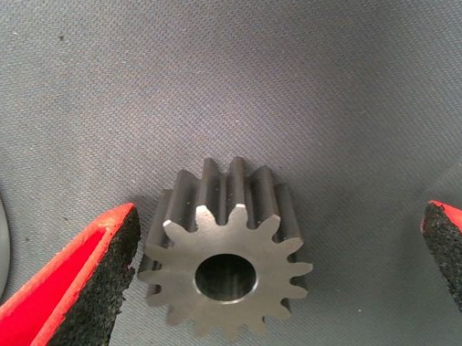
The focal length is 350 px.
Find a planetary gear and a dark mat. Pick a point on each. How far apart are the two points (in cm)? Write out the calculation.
Planetary gear: pixel (225, 272), depth: about 9.0 cm
Dark mat: pixel (320, 45), depth: about 9.0 cm
Gap in the image plane: about 6.3 cm
Depth gap = 9.0 - 9.0 = 0.0 cm
Distance = sqrt(gap in the image plane^2 + depth gap^2) = sqrt(6.3^2 + 0.0^2) = 6.3 cm
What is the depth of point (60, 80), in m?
0.09
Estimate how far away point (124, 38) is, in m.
0.09
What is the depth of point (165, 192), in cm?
10.0
